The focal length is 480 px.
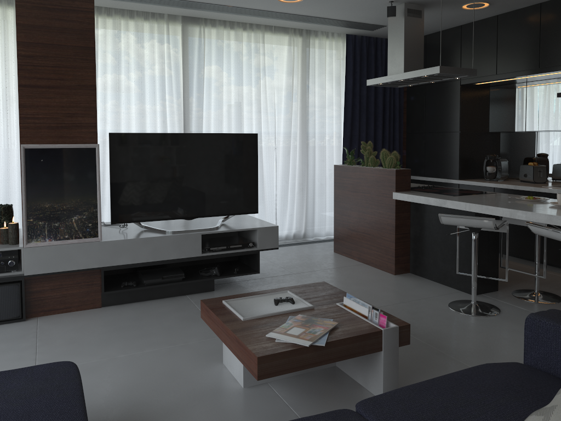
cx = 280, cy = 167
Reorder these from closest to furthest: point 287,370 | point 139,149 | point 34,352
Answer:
point 287,370, point 34,352, point 139,149

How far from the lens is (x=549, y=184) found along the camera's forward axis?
5056 mm

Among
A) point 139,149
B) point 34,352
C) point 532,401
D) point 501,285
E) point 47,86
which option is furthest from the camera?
point 501,285

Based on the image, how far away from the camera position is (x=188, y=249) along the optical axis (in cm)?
378

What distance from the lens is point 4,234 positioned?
3.39 m

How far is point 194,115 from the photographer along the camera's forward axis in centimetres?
535

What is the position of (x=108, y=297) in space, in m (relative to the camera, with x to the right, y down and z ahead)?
(-1.27, 0.96, 3.59)

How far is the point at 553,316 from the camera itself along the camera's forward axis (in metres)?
1.98

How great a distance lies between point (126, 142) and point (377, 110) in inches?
142

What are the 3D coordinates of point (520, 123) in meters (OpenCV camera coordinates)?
(2.71, -0.49, 5.45)

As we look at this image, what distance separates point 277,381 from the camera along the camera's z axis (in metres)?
2.46

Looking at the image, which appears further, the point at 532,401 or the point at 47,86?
the point at 47,86

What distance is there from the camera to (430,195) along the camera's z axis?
159 inches

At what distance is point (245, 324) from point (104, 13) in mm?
3796

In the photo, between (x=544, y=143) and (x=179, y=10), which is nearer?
(x=179, y=10)

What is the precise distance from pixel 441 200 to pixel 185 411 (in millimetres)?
2500

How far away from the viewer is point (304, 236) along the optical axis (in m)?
6.02

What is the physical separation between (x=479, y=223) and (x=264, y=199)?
288 cm

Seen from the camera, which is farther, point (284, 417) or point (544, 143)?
point (544, 143)

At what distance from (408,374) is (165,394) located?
1243mm

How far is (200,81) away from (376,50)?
2.43m

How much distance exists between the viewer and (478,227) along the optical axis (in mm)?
3321

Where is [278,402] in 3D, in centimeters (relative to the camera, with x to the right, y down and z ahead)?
(-1, 110, 226)
